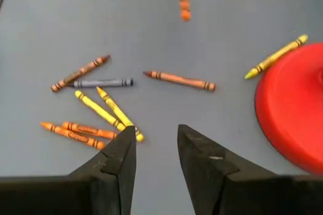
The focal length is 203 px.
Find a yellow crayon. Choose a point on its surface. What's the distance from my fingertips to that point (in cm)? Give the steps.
Where the fingertips would meet: pixel (156, 138), depth ≈ 10.9 cm
Yellow crayon: pixel (276, 54), depth ≈ 23.9 cm
Forward = object depth − fingertip depth = 23.9 − 10.9 = 13.0 cm
Right of the fingertips ≈ 15.7 cm
Down from the fingertips ≈ -7.8 cm
Straight-line distance = √(forward² + right² + down²) = √(13.0² + 15.7² + (-7.8)²) = 21.8 cm
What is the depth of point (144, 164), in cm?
22.7
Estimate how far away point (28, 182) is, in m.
0.04
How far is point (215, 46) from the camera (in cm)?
26.3
